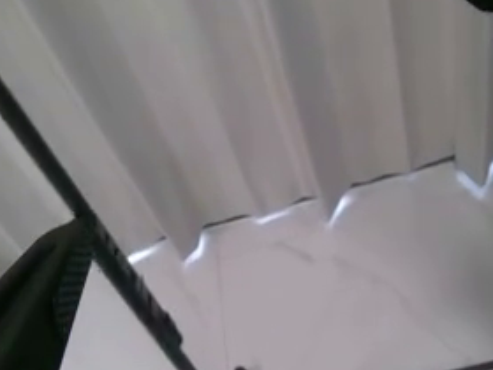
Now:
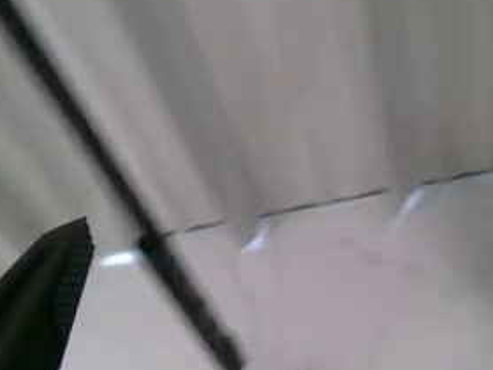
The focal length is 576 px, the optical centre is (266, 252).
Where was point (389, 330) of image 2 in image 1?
[325, 319]
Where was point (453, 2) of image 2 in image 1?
[353, 22]
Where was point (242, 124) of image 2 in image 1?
[177, 141]
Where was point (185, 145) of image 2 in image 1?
[126, 162]
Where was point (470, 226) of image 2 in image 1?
[392, 222]
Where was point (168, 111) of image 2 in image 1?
[107, 132]
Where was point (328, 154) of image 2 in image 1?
[259, 165]
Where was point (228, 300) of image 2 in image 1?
[175, 306]
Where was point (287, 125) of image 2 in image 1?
[219, 140]
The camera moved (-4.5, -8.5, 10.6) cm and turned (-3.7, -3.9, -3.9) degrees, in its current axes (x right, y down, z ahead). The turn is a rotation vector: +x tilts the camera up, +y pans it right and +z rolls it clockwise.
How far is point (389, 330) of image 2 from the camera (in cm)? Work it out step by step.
Same point in image 1: (325, 319)
Lens distortion: small
Corrected for the turn = (325, 319) rotated by (3.7, 3.9, 3.9) degrees = (361, 287)
Shift in y = 287 - 330 = -43 px
Pixels from centre = 287 - 252 = 35 px
Depth = (focal length * move down - pixels from centre * move ahead) / shift = (576 * (-8.5) - 35 * 10.6) / (-43) = (-4896 - 371) / (-43) = -5267 / (-43) = 122.5 cm
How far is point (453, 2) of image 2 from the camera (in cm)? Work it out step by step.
Same point in image 1: (353, 22)
Lens distortion: small
Corrected for the turn = (353, 22) rotated by (3.7, 3.9, 3.9) degrees = (414, -18)
Shift in x = 414 - 453 = -39 px
Pixels from centre = 414 - 266 = 148 px
Depth = (focal length * move right - pixels from centre * move ahead) / shift = (576 * (-4.5) - 148 * 10.6) / (-39) = (-2592 - 1568.8) / (-39) = -4160.8 / (-39) = 106.7 cm
